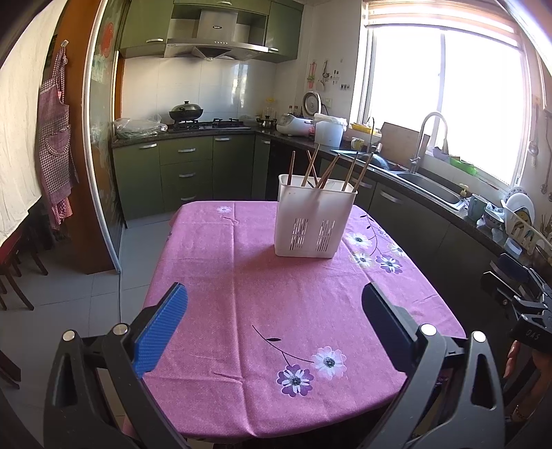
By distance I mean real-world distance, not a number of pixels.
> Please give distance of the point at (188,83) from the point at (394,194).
6.9 ft
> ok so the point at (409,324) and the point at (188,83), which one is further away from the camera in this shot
the point at (188,83)
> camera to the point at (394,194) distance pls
2.7 ft
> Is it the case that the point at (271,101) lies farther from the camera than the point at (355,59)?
yes
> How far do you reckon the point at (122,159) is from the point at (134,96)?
2.5 ft
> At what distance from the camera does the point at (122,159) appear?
4.3 ft
